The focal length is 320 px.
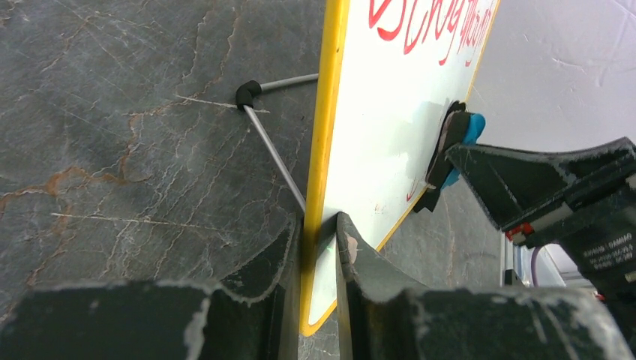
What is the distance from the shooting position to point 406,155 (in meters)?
0.215

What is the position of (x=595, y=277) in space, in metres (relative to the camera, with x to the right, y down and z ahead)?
(0.190, 0.068, 0.224)

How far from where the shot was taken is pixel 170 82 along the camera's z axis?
190 millimetres

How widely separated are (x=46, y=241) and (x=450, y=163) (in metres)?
0.278

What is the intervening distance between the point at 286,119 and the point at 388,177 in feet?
0.322

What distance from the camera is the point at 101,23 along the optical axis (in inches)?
6.78

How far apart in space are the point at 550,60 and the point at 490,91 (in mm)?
87

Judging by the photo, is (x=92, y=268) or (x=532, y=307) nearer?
(x=532, y=307)

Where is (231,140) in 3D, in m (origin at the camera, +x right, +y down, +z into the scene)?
(-0.059, -0.026, 0.207)

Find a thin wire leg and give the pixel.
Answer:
(274, 154)

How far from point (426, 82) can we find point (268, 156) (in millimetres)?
113

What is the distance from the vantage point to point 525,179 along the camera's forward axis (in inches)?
9.60

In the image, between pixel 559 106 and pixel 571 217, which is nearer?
pixel 571 217

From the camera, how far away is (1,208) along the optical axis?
4.82 inches

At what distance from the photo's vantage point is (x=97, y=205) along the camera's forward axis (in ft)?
0.474

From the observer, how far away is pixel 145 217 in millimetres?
157

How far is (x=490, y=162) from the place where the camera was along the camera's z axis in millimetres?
262

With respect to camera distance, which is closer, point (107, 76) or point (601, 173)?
point (107, 76)
